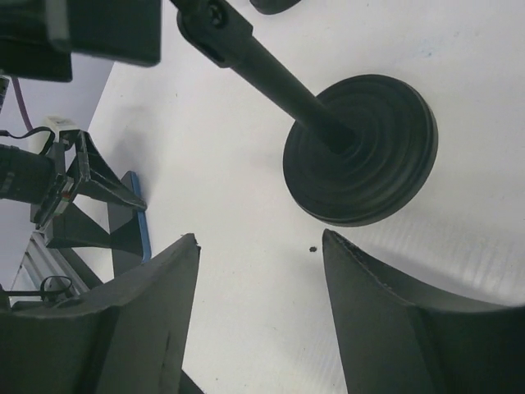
Q: Distance between end-effector fingertips and the round black disc at (354, 188)?
(a) 174 mm (b) 91 mm
A: b
